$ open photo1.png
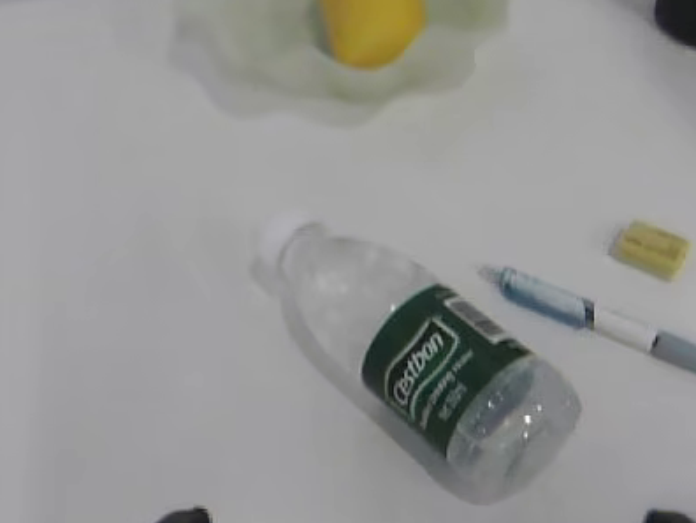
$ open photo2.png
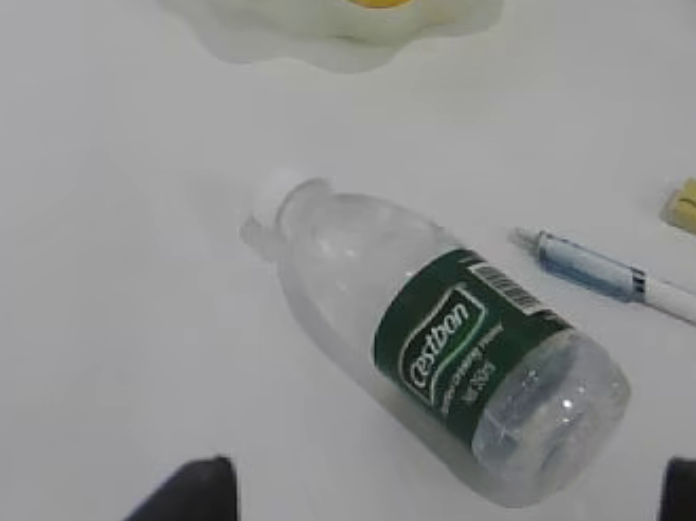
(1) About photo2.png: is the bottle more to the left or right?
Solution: right
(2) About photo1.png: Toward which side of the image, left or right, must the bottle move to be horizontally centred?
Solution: left
